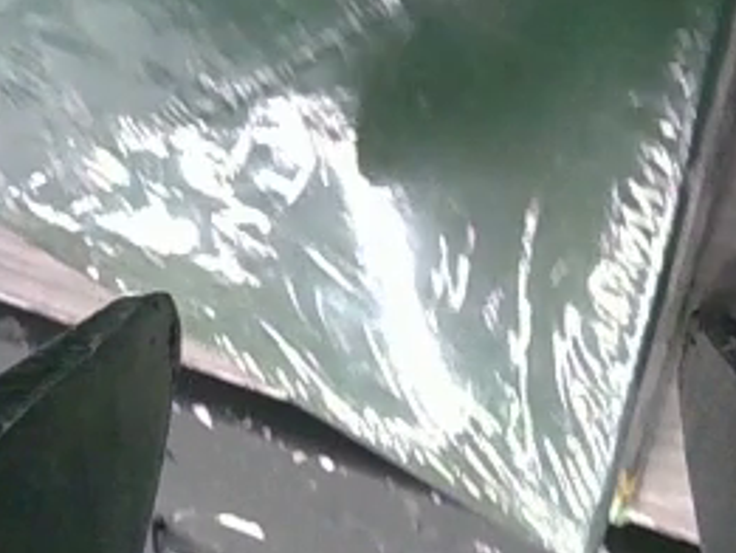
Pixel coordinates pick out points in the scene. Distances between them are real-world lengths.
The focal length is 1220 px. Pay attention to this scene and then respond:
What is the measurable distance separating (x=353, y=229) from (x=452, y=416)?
3.2 centimetres

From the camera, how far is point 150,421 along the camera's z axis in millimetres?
149

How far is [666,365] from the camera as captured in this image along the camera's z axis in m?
0.155

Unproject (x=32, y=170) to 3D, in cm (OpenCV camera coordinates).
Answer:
(-5.5, -1.8, 20.4)

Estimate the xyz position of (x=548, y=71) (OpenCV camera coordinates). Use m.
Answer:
(0.019, -0.021, 0.125)

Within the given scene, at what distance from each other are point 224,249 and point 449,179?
0.050 meters

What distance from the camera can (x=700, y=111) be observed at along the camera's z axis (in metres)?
0.117

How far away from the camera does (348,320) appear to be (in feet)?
0.571

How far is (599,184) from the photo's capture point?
12.9cm

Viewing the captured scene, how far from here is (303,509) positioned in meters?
0.235

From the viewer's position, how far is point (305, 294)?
0.578 ft

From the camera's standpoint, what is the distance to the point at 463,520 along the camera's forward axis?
8.05 inches

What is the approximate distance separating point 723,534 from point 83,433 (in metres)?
0.066

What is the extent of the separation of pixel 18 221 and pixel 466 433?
0.307 ft

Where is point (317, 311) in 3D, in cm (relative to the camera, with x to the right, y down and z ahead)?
(-0.7, 0.5, 17.8)

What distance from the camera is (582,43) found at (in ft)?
0.393

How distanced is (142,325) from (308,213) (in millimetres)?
31
